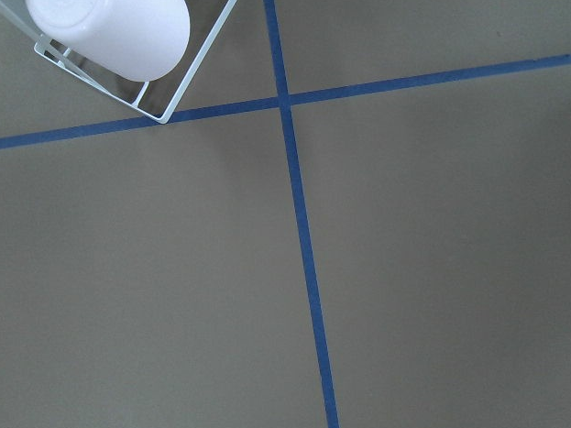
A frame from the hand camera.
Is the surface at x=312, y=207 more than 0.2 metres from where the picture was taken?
yes
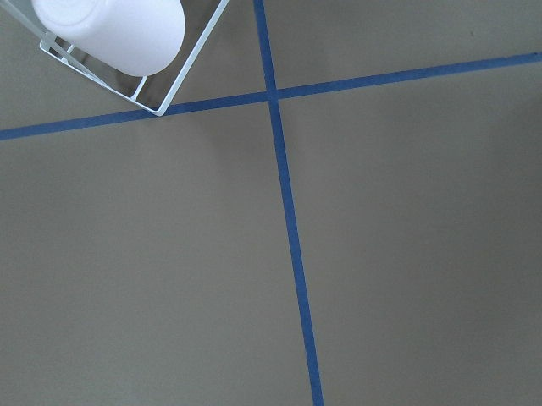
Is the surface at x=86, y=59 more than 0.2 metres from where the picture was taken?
yes
